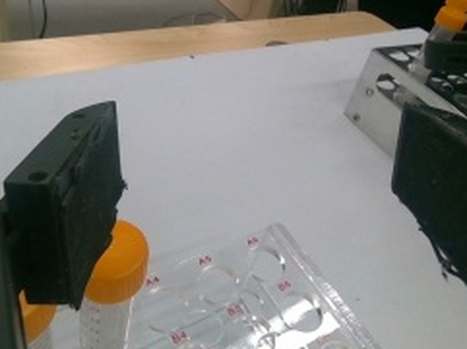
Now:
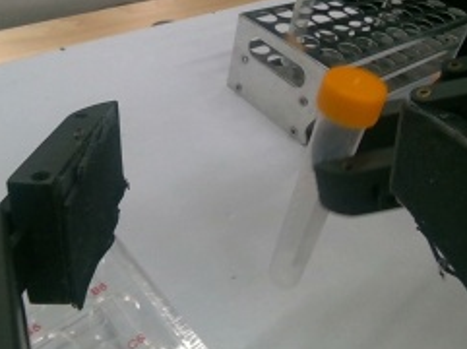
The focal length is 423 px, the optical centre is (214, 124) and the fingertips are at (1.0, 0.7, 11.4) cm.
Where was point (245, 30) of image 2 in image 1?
[375, 64]
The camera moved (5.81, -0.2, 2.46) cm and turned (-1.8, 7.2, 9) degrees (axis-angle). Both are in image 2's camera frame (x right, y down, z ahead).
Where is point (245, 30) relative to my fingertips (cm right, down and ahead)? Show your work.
In image 1: (375, 64)
Lens distortion: small
With the camera's turn undone = (375, 64) rotated by (1.8, -7.2, -9) degrees = (306, 33)
Shift in x = 306 - 245 = 61 px
Pixels from centre = 306 - 214 = 92 px
Depth = (focal length · move right - pixels from centre · move ahead) / shift = (423 · 5.81 - 92 · 2.46) / 61 = (2457.63 - 226.32) / 61 = 2231.31 / 61 = 36.6 cm
Right of the camera = (x - centre x) · depth / focal length = (245 - 214) · 36.6 / 423 = 2.7 cm
Down from the camera = (y - centre y) · depth / focal length = (30 - 124) · 36.6 / 423 = -8.1 cm
From the fingertips = (right, down, depth) - fingertips = (2.7, -8.1, 36.6) - (1.0, 0.7, 11.4) = (1.7, -8.8, 25.2) cm
Would the fingertips close on that exact spot? no
